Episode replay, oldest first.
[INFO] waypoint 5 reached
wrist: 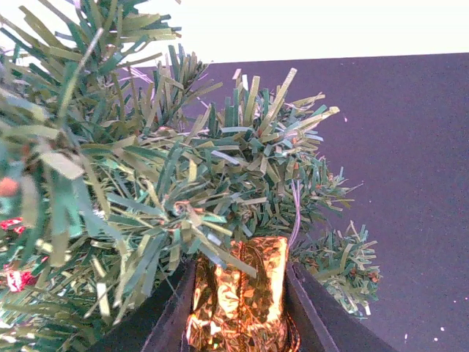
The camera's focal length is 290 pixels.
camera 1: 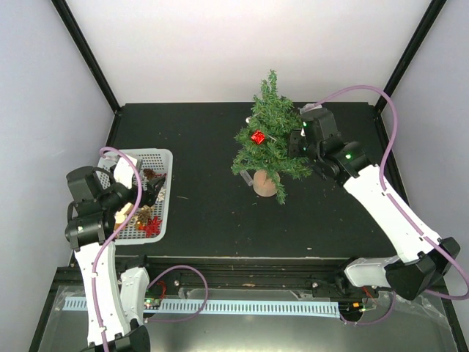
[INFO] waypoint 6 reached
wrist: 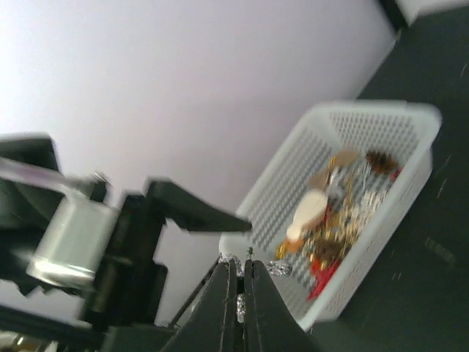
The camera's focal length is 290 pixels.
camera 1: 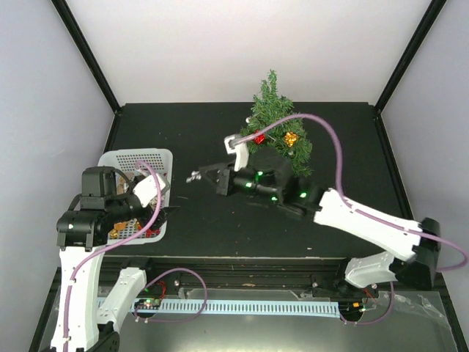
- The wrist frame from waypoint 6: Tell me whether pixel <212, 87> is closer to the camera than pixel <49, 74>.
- Nope.
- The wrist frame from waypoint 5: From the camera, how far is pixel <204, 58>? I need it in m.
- 0.571 m.
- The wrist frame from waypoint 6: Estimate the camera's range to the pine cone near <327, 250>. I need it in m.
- 0.461 m.
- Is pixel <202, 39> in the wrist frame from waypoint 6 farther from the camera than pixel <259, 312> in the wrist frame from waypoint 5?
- Yep.
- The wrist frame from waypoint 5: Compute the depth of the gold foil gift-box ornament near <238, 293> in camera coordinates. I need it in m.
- 0.081 m.
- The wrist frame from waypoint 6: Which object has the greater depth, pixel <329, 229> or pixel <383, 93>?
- Pixel <383, 93>.
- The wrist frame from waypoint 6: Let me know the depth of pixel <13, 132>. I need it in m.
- 0.483 m.
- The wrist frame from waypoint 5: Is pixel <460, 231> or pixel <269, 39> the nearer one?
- Pixel <460, 231>.
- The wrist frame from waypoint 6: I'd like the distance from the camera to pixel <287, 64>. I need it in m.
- 0.635 m.
